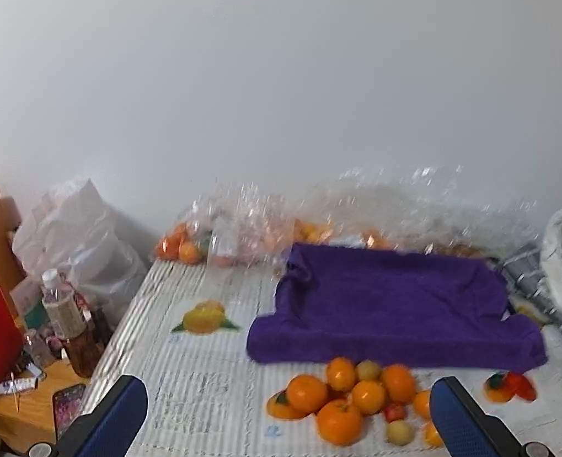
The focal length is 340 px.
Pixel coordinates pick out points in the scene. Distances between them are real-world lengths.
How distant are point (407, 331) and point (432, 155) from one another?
354 millimetres

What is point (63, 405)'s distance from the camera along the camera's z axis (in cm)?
43.2

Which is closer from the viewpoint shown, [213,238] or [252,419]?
[252,419]

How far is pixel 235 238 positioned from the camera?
521 millimetres

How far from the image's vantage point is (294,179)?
0.620 meters

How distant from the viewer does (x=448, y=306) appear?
440mm

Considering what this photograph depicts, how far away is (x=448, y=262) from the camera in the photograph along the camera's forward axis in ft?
1.660

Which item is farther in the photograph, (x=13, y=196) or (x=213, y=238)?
(x=13, y=196)

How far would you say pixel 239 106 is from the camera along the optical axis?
573 mm

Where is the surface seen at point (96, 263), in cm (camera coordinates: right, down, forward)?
(-32.8, 5.2, 53.8)

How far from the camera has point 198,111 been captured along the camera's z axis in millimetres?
578

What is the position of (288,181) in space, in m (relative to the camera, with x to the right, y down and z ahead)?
(0.014, -0.087, 0.623)

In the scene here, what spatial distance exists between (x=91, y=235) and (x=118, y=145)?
19.3 cm

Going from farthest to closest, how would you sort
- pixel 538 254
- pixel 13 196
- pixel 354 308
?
pixel 13 196, pixel 538 254, pixel 354 308

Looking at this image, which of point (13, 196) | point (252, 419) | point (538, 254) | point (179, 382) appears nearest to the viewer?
point (252, 419)

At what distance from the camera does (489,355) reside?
32.9cm

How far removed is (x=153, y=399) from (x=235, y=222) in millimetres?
299

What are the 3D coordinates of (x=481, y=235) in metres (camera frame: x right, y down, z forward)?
(0.336, 0.002, 0.502)

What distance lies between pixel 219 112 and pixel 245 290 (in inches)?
12.60

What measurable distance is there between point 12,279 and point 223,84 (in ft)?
2.164

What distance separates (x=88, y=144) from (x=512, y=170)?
867 mm

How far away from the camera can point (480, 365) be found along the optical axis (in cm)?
33.2

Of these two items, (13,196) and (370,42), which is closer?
(370,42)
